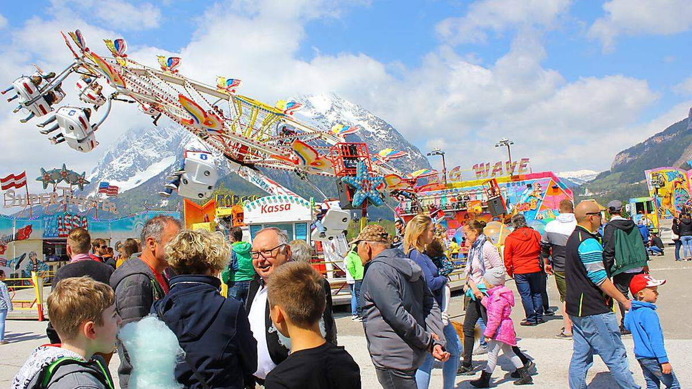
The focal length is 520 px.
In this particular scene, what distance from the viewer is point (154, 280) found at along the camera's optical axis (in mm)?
3131

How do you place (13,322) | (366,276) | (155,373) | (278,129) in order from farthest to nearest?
(278,129) > (13,322) > (366,276) > (155,373)

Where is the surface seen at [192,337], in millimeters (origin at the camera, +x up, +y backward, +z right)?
(-682, -2494, -730)

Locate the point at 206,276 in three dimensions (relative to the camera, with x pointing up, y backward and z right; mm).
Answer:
(-423, -2684, -717)

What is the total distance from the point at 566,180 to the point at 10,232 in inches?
1735

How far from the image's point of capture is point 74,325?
2135 mm

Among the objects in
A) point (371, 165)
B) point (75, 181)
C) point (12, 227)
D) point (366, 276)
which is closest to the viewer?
point (366, 276)

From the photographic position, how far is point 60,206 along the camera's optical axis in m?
32.2

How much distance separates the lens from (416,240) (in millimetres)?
4613

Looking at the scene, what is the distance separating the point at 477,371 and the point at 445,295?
1621 millimetres

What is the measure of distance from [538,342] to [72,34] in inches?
575

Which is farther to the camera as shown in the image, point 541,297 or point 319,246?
point 319,246

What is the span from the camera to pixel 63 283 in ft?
7.20

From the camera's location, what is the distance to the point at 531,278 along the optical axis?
856 cm

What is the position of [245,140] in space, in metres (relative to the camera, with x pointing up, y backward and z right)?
(1.69, -16.48, -3.17)

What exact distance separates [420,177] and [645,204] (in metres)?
17.6

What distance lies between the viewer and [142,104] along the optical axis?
52.9ft

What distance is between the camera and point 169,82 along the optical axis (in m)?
17.3

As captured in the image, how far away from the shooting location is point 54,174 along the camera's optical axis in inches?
1305

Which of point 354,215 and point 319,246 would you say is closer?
point 354,215

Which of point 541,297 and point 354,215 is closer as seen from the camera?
point 541,297

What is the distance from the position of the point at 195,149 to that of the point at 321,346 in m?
13.7

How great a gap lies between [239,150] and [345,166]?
4454mm
